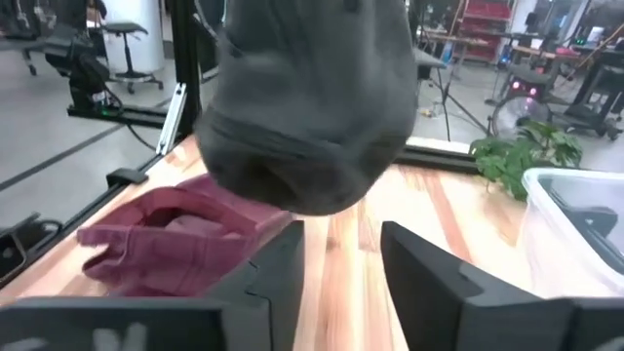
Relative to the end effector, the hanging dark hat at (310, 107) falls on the left.
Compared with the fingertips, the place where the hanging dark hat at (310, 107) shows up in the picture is higher.
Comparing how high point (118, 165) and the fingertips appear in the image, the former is higher.
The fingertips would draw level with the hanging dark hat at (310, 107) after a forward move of 4.8 cm.
